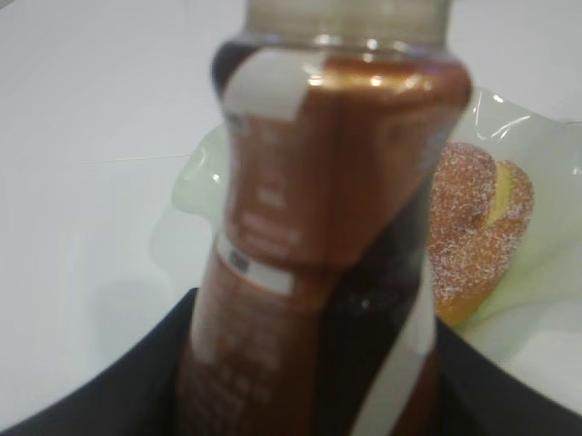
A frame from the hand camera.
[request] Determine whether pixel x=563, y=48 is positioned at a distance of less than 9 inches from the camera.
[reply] No
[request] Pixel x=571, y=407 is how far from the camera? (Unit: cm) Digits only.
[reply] 17.8
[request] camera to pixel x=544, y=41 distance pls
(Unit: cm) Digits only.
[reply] 53.6
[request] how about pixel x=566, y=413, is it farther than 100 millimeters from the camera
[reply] No
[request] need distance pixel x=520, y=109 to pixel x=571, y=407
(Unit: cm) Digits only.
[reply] 17.3
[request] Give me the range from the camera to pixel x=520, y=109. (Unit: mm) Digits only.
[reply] 277
